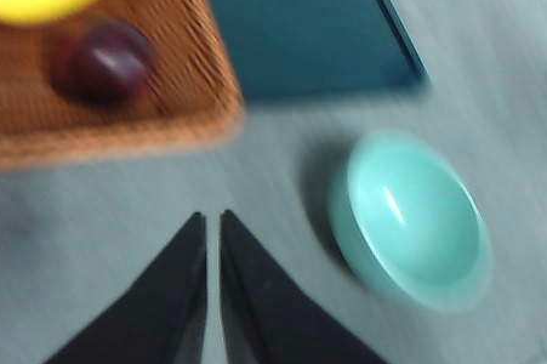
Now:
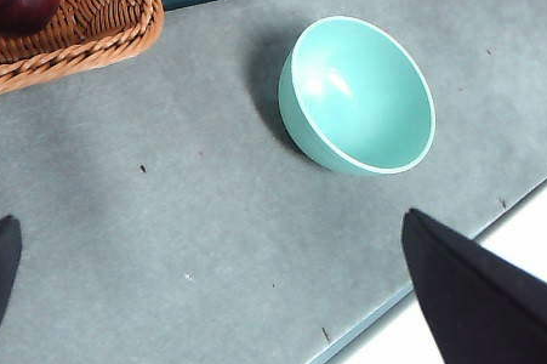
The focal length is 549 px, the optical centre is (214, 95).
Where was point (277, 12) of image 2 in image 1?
[337, 127]
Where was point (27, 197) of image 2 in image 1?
[82, 264]
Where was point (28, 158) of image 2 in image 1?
[90, 225]
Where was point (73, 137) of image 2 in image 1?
[134, 213]
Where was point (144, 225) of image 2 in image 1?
hidden
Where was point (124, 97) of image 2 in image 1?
[186, 183]
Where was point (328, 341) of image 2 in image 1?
out of view
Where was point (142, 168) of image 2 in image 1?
hidden
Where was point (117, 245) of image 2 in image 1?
hidden
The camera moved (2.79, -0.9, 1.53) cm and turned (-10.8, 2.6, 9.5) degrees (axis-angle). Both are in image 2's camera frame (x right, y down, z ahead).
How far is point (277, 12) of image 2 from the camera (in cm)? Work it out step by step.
In image 1: (337, 127)
Lens distortion: small
Without the rotation = (337, 127) rotated by (10.8, -2.6, -9.5) degrees = (307, 5)
Parallax in x = 307 - 277 = 30 px
Pixels from centre = 307 - 214 = 93 px
Depth = (focal length × move right - pixels from centre × move ahead) / parallax = (549 × 2.79 - 93 × 1.53) / 30 = (1531.71 - 142.29) / 30 = 1389.42 / 30 = 46.3 cm
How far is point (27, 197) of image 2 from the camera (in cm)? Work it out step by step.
In image 1: (82, 264)
Lens distortion: small
Without the rotation = (82, 264) rotated by (10.8, -2.6, -9.5) degrees = (82, 178)
Parallax in x = 82 - 27 = 55 px
Pixels from centre = 82 - 214 = -132 px
Depth = (focal length × move right - pixels from centre × move ahead) / parallax = (549 × 2.79 - (-132) × 1.53) / 55 = (1531.71 - (-201.96)) / 55 = 1733.67 / 55 = 31.5 cm
